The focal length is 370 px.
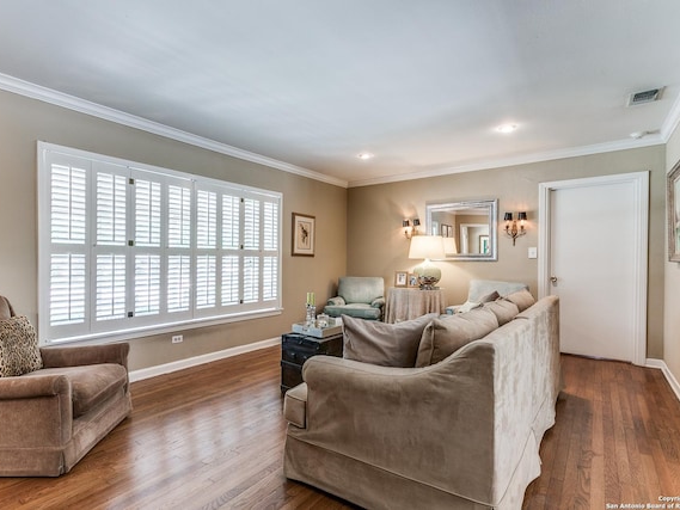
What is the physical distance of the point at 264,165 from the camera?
4942 mm

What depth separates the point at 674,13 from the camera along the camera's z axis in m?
2.09

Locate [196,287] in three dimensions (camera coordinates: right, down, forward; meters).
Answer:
(-1.61, 0.36, 4.11)

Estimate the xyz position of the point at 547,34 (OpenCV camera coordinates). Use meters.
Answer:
(1.24, -1.32, 2.27)

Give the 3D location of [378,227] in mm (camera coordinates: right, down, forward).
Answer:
(622, -452, 6153)

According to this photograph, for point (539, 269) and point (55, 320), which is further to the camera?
point (539, 269)

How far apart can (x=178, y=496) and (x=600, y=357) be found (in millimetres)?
4726

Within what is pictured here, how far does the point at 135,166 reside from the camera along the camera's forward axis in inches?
141

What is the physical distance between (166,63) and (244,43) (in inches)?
25.7

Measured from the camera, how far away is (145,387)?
339cm

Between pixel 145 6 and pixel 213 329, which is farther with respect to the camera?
pixel 213 329

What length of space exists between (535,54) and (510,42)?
26cm

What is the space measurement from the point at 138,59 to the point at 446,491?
3.10 m

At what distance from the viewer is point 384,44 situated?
7.74 feet

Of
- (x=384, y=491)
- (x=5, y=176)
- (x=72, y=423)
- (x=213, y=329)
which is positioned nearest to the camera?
(x=384, y=491)

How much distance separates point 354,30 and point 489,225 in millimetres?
3669

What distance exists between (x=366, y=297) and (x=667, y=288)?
3515mm

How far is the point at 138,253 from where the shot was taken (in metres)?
3.59

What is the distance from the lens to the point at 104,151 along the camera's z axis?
3.35 meters

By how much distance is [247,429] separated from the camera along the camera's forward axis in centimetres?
260

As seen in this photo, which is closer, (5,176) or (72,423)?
(72,423)

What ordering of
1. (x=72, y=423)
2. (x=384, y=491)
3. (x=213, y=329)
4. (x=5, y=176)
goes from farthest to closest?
1. (x=213, y=329)
2. (x=5, y=176)
3. (x=72, y=423)
4. (x=384, y=491)

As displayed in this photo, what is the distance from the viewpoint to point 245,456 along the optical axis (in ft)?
7.36
